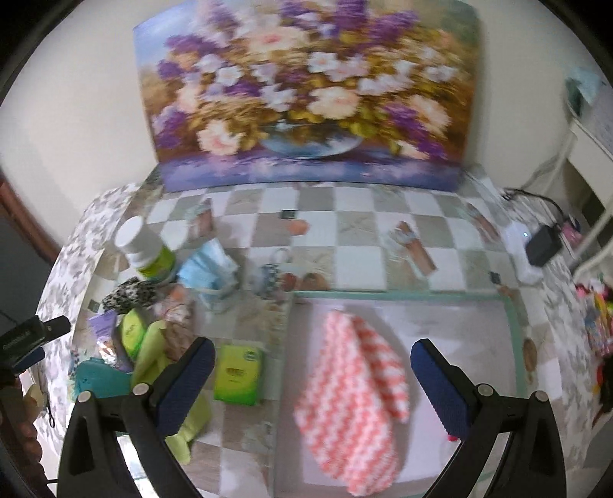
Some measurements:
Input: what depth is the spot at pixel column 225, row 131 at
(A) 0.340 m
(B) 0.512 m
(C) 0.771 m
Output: (A) 0.340 m
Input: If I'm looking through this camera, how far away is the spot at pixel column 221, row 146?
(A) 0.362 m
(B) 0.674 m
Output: (A) 0.362 m
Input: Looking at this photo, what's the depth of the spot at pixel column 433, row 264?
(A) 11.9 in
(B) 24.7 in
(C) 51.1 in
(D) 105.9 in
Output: (A) 11.9 in
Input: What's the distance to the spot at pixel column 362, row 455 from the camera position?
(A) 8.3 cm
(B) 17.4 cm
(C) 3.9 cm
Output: (B) 17.4 cm
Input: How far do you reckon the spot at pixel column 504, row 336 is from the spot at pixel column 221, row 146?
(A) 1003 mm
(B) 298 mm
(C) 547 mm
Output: (C) 547 mm
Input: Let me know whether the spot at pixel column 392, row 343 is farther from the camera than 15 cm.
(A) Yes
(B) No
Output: (A) Yes
